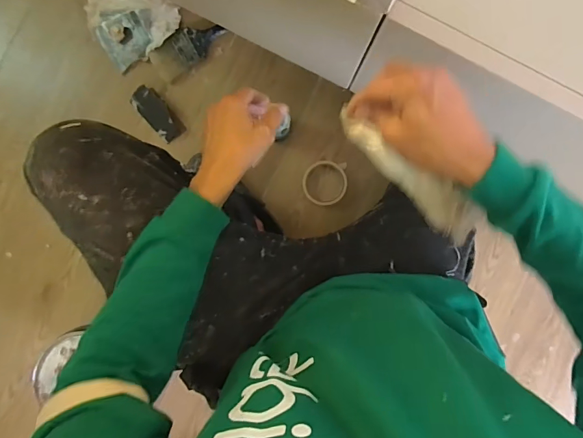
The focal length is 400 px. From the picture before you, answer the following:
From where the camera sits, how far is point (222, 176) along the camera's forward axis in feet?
1.448

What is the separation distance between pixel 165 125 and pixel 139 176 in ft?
1.387

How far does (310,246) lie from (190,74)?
19.57 inches

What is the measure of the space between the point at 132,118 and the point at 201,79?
0.169 meters

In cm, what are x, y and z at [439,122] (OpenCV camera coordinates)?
(11.7, -7.6, 30.3)

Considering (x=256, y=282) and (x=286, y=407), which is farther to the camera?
(x=256, y=282)

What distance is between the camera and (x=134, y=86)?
0.867 m

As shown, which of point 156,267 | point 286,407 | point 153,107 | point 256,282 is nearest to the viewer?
point 286,407

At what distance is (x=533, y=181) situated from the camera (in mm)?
298

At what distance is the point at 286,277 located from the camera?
0.544m

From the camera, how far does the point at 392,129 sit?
330 millimetres

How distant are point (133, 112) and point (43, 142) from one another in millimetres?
468

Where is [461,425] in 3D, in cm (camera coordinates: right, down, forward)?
(10.8, 13.0, 26.0)

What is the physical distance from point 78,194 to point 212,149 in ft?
0.465

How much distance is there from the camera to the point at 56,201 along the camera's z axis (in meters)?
0.438

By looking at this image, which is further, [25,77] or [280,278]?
[25,77]

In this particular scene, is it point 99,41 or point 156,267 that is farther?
point 99,41

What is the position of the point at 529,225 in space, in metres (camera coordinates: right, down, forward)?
(0.184, 0.005, 0.298)

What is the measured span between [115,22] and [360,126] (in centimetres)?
70.7

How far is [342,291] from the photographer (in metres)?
0.503

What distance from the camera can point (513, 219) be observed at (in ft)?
1.001

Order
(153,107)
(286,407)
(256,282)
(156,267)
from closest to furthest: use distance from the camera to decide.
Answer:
(286,407) → (156,267) → (256,282) → (153,107)

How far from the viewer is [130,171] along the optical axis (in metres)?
0.452
